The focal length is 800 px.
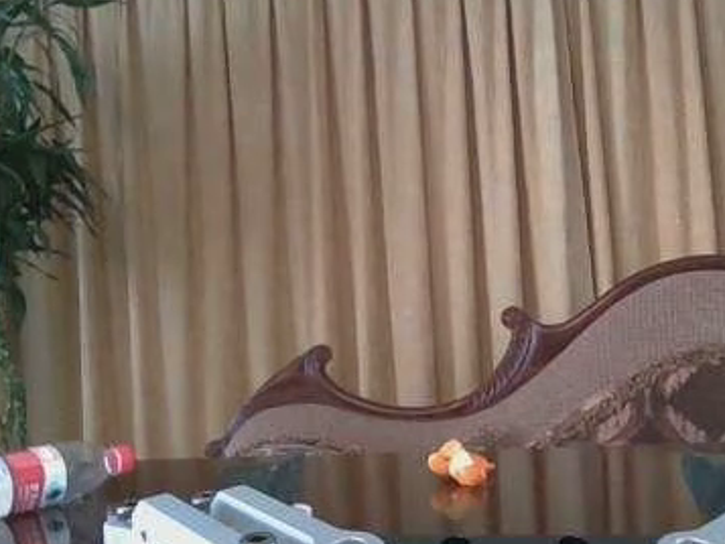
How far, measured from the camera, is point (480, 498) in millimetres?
754

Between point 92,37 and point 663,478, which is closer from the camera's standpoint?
point 663,478

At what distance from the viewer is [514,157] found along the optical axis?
270.0cm

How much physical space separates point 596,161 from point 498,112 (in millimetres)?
371

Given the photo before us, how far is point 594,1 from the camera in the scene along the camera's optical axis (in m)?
2.673

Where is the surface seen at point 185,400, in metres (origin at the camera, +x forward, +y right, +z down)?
(2.980, -0.633, 0.469)

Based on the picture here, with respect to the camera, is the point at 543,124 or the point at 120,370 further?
the point at 120,370

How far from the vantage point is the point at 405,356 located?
9.079 ft

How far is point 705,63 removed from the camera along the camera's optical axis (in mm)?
2588

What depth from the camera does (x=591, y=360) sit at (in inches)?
81.42

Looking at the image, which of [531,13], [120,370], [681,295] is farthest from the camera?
[120,370]

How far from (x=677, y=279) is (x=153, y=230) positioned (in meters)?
1.880

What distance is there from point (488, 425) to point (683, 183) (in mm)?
1133

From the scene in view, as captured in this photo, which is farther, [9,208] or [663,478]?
[9,208]

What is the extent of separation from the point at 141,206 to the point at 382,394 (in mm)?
1132

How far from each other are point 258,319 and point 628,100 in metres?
1.506

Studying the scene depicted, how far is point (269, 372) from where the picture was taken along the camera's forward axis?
2894 millimetres

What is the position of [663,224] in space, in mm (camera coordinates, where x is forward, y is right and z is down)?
(2611, 1021, -164)

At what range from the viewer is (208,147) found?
298.3 cm

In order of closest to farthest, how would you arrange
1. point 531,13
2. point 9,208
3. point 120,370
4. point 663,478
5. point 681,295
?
point 663,478, point 681,295, point 9,208, point 531,13, point 120,370

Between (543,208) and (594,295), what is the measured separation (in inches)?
13.44

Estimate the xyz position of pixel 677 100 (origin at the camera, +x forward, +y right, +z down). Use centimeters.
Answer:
(260.4, 106.8, -58.5)

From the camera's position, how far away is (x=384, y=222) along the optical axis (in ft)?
9.191
